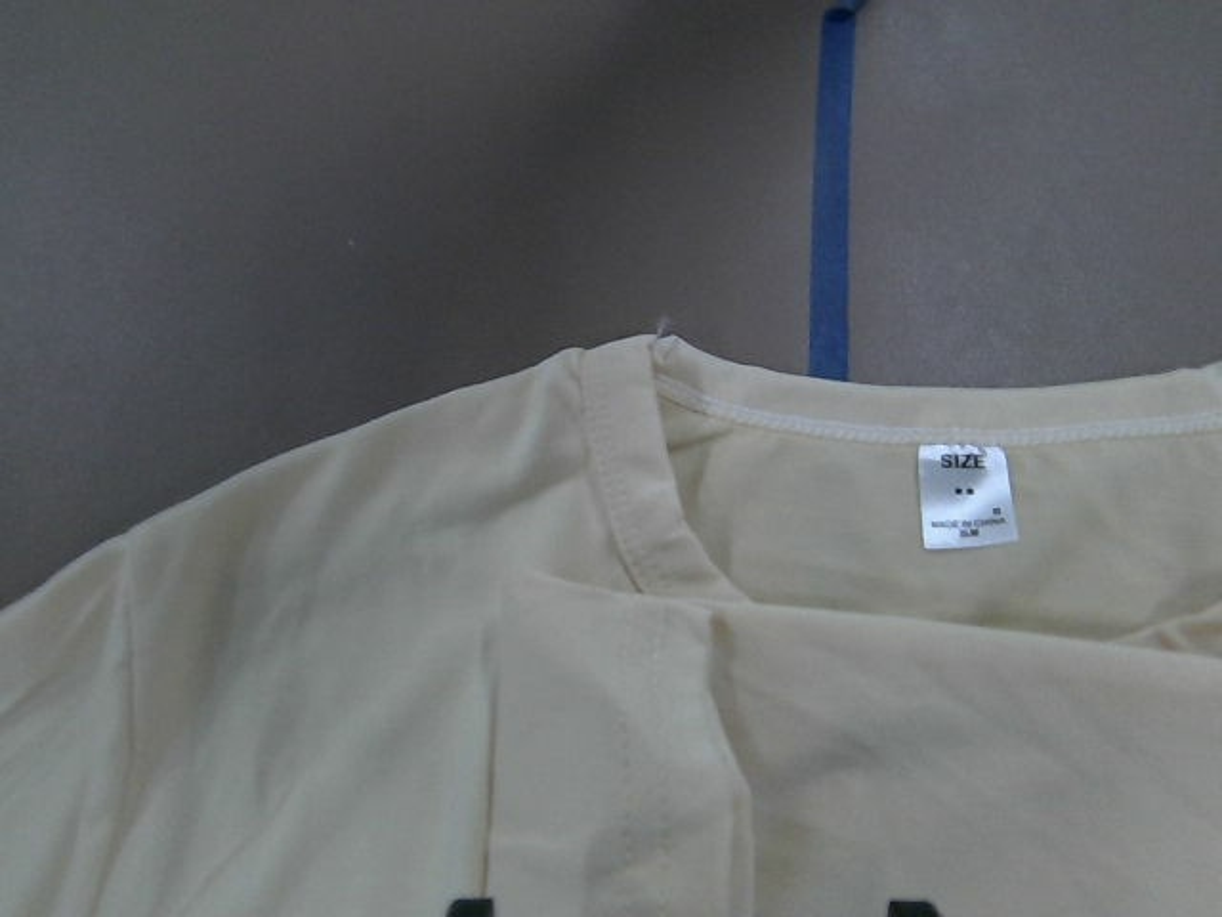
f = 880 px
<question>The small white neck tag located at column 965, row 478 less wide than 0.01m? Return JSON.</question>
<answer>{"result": false}</answer>
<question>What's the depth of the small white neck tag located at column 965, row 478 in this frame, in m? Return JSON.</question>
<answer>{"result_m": 0.212}</answer>
